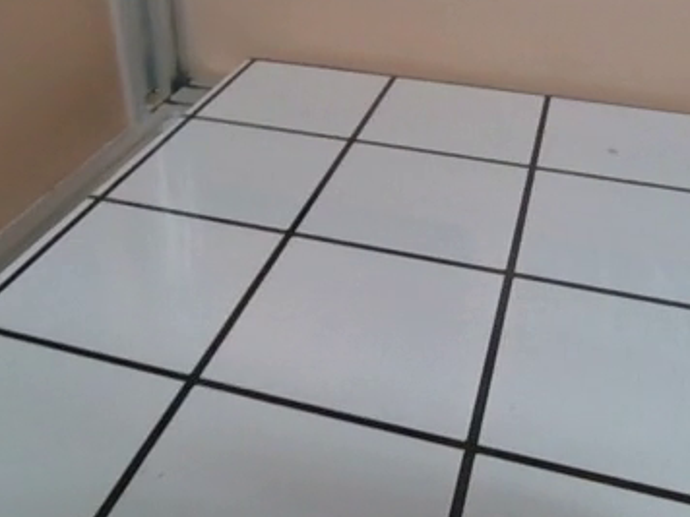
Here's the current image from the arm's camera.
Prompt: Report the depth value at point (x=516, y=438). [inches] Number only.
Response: 9.9

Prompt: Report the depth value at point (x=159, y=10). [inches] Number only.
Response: 20.3

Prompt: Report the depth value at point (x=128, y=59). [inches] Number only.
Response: 20.1

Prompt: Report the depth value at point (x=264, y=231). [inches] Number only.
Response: 14.0

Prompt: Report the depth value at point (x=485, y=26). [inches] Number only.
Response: 18.9

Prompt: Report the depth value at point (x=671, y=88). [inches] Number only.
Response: 18.3

